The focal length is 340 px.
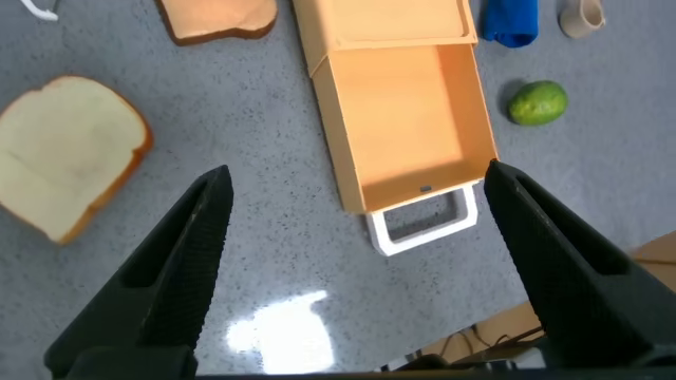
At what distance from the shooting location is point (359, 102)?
42.1 centimetres

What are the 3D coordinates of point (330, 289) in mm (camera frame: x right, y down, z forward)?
(-2, 116, 390)

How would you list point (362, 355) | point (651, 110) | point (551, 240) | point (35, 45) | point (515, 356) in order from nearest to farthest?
point (551, 240), point (35, 45), point (362, 355), point (515, 356), point (651, 110)

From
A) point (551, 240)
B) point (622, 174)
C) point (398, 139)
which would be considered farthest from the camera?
point (622, 174)

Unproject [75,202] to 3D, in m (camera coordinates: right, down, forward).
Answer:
(-0.224, 0.012, 0.296)

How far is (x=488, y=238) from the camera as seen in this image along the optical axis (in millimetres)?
478

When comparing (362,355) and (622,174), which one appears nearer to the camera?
(362,355)

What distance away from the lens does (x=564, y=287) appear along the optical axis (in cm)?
7.9

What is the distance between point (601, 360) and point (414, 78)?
1.412 ft

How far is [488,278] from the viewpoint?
0.472 metres

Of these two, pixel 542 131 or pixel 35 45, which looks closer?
pixel 35 45

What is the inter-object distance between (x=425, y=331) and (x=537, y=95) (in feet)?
1.158

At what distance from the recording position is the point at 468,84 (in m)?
0.432

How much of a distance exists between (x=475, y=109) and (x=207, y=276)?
419 millimetres

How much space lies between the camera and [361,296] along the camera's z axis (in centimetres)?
40.4

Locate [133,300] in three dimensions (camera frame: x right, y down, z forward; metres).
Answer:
(-0.040, 0.023, 0.068)

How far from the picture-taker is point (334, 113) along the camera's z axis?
1.192 feet

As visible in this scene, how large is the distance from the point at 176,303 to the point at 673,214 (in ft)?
2.896

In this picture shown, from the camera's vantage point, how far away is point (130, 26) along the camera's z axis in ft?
1.128

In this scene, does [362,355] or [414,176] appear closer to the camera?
[362,355]

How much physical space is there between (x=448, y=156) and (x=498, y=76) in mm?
165

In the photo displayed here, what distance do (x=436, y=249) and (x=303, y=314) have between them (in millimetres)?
191

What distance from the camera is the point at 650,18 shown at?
67.4 centimetres
